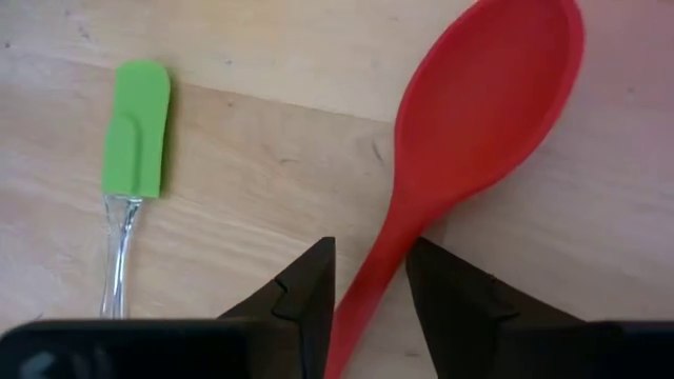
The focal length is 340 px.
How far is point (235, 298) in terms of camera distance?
12.7 cm

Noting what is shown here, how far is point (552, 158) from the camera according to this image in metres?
0.10

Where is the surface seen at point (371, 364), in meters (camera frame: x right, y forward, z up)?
(0.010, 0.108, -0.056)

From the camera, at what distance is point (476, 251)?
0.10 meters

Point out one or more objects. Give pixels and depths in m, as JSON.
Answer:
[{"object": "lime-green spatula", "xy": [136, 132], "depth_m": 0.140}, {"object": "red spoon", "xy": [463, 147], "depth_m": 0.086}]

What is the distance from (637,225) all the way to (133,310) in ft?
0.59

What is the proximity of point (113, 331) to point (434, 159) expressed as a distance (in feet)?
0.25

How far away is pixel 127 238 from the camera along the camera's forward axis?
14.5 centimetres

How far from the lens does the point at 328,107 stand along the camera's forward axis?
4.66 inches

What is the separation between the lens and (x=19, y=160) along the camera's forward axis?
170mm

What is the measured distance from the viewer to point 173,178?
139mm

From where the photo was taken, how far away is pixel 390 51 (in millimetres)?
112

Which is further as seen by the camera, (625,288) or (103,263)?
(103,263)

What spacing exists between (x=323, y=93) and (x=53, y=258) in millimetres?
152

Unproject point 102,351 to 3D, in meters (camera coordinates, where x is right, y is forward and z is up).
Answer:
(-0.025, 0.035, -0.017)

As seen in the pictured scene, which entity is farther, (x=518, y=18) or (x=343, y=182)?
(x=343, y=182)

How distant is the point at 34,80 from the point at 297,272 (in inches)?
7.31
